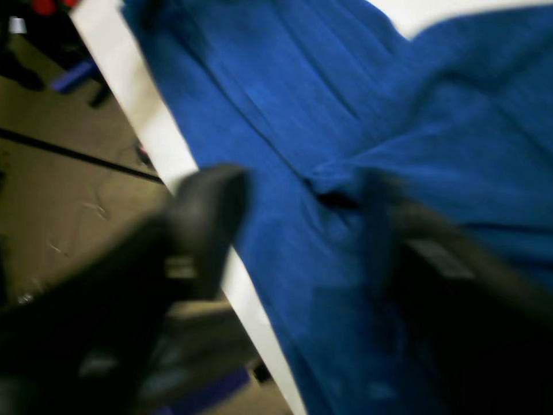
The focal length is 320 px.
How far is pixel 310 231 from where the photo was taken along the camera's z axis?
15.5 cm

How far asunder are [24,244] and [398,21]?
2018 millimetres

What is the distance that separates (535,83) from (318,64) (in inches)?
4.42

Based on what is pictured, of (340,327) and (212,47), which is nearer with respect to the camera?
(340,327)

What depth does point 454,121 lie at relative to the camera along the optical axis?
14.1 centimetres

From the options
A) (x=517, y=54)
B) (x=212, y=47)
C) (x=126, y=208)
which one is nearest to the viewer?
(x=517, y=54)

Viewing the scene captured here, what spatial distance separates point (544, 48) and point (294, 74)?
12.8 cm

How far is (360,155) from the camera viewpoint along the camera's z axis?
0.496 ft

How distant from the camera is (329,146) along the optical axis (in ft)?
0.54

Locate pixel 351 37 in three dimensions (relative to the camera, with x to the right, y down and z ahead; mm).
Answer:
(44, -99, 180)

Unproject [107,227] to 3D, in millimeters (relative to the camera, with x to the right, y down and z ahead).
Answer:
(-705, 84, 1420)

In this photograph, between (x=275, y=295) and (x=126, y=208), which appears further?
(x=126, y=208)

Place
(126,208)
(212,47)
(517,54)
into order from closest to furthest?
(517,54) → (212,47) → (126,208)

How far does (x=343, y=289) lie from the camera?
0.14 m

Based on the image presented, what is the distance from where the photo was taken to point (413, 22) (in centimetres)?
16.5

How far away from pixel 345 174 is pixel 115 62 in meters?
0.25

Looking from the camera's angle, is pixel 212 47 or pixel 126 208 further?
pixel 126 208

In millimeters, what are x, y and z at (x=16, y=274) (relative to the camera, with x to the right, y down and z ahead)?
(-1263, 327, 1686)

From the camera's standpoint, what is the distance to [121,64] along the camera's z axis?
0.29 metres

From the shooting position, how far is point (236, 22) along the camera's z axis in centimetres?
22.6

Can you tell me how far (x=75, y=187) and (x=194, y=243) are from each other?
173.4cm

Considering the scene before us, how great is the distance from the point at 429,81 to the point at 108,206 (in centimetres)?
150.3

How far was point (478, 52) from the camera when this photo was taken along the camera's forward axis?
142mm
